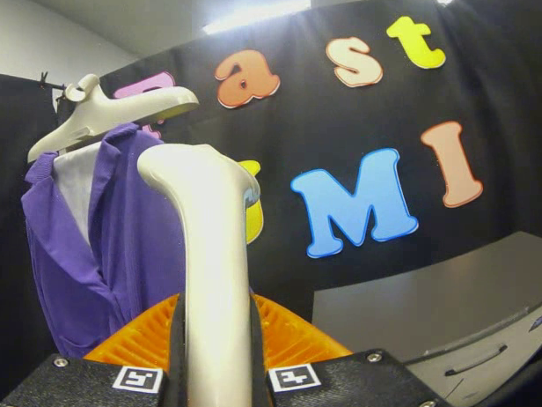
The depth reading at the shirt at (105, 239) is 36.4 centimetres.
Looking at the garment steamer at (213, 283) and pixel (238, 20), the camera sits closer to the garment steamer at (213, 283).
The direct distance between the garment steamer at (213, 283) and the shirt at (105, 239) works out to 32.5 centimetres.
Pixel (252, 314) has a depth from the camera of 11.5 centimetres.
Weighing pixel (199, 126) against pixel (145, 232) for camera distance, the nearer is pixel (145, 232).
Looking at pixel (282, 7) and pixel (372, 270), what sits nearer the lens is pixel (372, 270).
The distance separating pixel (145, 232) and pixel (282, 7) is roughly 313.3 centimetres.
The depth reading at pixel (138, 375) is 6.3 centimetres.
